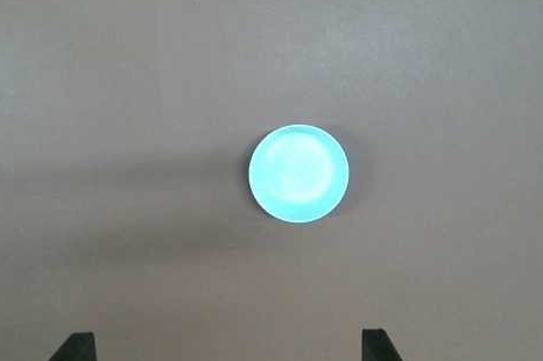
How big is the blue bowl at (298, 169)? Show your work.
True size ~ 12.4 cm
Edge pixels: (248, 173), (347, 173)
Size in pixels = 347 - 248 = 99 px
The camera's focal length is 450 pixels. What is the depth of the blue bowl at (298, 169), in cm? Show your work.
Distance from the camera = focal length * true size / size in pixels = 450 * 12.4 / 99 = 56.4 cm
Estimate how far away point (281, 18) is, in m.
0.553
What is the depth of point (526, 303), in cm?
60.4
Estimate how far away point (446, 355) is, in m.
0.622
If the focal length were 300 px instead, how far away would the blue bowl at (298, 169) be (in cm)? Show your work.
Distance from the camera = focal length * true size / size in pixels = 300 * 12.4 / 99 = 37.6 cm
